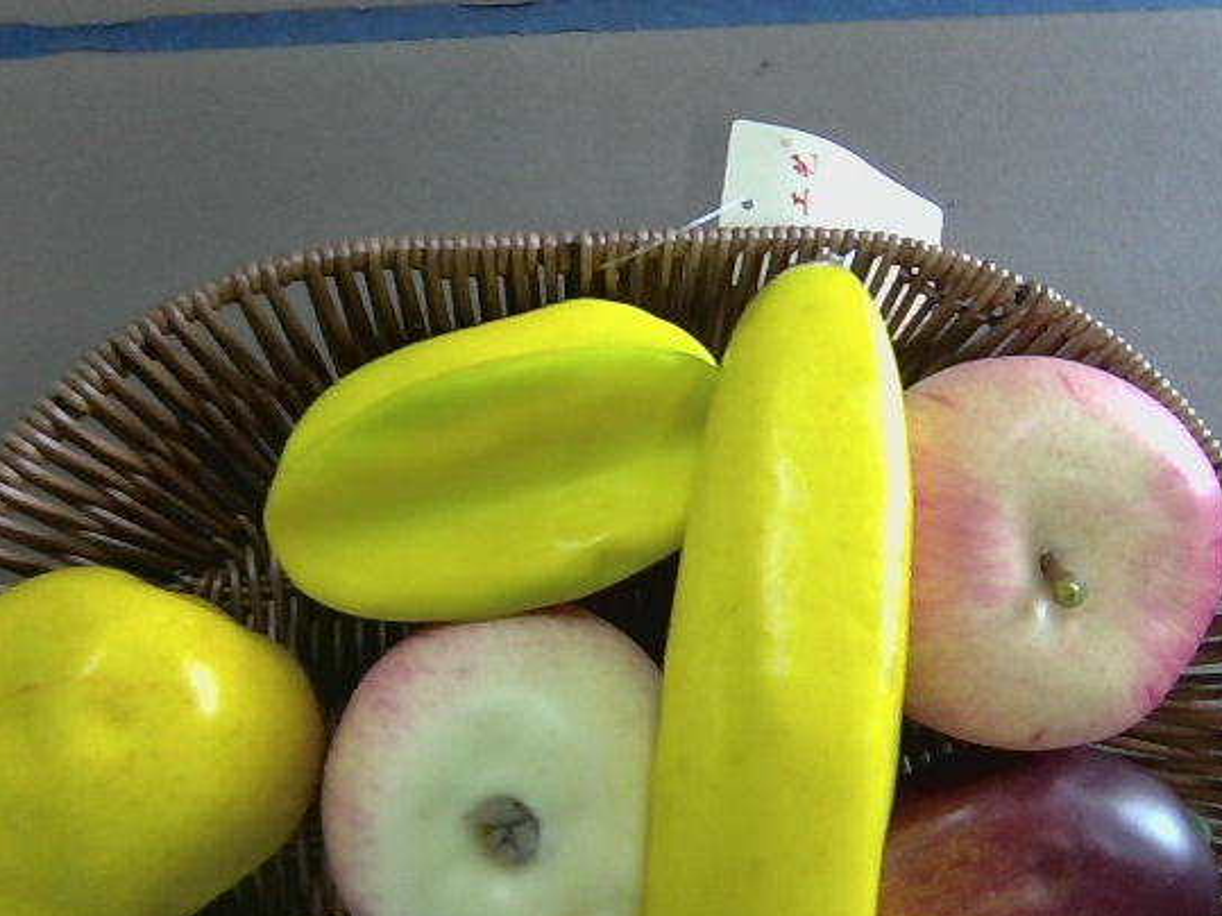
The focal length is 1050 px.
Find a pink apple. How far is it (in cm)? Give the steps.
Position in the image: (1068, 567)
Endpoints: (1068, 361), (1068, 744)
Size in pixels = 744 - 361 = 383 px
Real size: about 7.6 cm
Distance from the camera = focal length * real size / size in pixels = 1050 * 7.6 / 383 = 20.8 cm
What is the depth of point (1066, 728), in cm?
20.6
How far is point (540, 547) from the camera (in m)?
0.20
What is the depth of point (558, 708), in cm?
19.2
